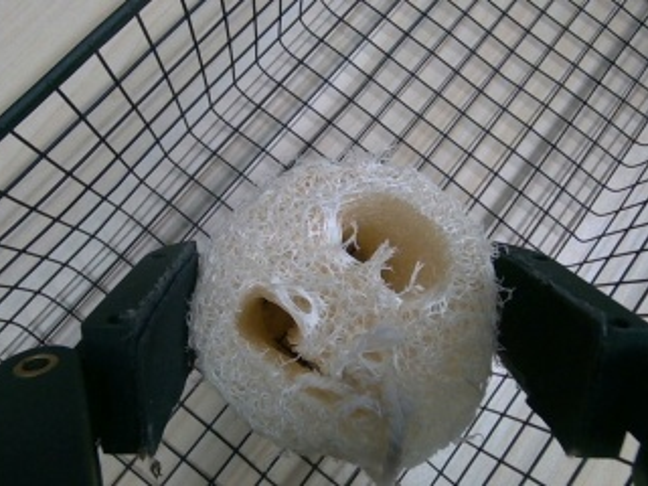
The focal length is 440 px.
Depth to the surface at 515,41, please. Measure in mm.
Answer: Approximately 194 millimeters
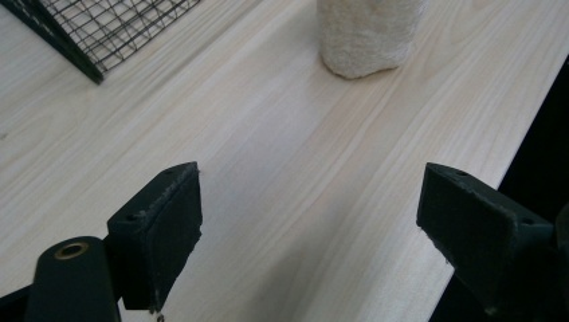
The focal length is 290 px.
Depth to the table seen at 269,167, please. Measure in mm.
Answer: Approximately 176 millimeters
